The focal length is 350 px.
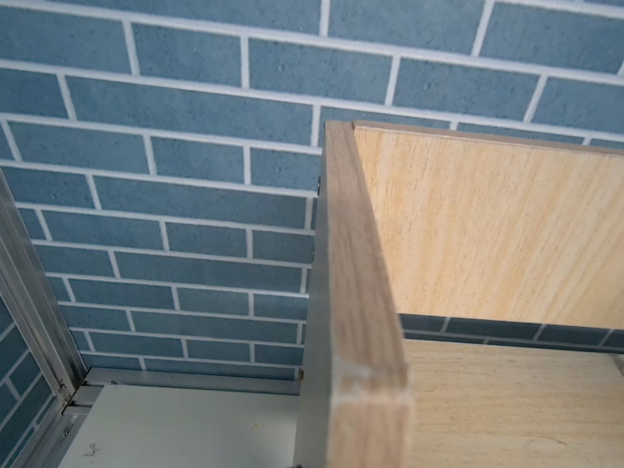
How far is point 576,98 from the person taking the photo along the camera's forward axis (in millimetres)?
298

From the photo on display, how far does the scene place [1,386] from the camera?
0.395 metres

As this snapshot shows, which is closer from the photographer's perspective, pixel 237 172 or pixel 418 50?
pixel 418 50

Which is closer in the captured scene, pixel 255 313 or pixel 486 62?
pixel 486 62

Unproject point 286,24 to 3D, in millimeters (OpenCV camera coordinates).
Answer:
(-19, -151, 289)

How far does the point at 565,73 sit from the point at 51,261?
545 millimetres

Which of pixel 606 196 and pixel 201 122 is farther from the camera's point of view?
pixel 201 122

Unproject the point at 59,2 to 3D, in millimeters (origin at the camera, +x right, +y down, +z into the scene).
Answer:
(-191, -163, 293)

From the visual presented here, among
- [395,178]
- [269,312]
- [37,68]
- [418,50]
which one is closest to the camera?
[395,178]

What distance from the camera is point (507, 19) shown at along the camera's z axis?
275 mm

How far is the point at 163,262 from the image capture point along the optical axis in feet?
1.337

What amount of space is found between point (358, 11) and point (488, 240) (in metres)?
0.202

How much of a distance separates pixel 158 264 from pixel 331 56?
27.9 centimetres

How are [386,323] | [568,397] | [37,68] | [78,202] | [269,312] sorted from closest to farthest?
[386,323] < [568,397] < [37,68] < [78,202] < [269,312]

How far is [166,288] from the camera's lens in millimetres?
426

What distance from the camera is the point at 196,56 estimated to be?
30.4 cm

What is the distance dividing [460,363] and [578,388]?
0.073 metres

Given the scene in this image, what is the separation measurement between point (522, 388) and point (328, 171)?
191 millimetres

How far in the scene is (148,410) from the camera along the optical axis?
43.3 centimetres

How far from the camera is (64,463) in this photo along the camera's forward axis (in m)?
0.381

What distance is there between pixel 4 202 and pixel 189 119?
0.210 m

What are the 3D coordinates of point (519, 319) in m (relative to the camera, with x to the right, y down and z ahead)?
(0.120, 0.047, 0.192)

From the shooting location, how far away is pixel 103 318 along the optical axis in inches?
17.92
